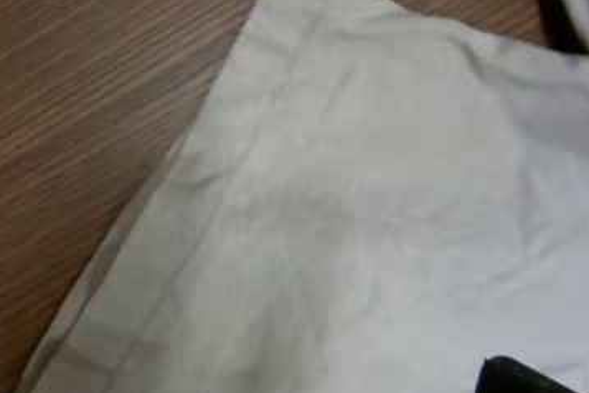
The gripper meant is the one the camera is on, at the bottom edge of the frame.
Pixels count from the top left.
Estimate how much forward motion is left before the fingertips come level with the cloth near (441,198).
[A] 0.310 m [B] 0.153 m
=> [B]
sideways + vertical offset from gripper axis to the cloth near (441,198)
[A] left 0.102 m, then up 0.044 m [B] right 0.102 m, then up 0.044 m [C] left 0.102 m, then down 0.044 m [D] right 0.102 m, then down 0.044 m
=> [D]
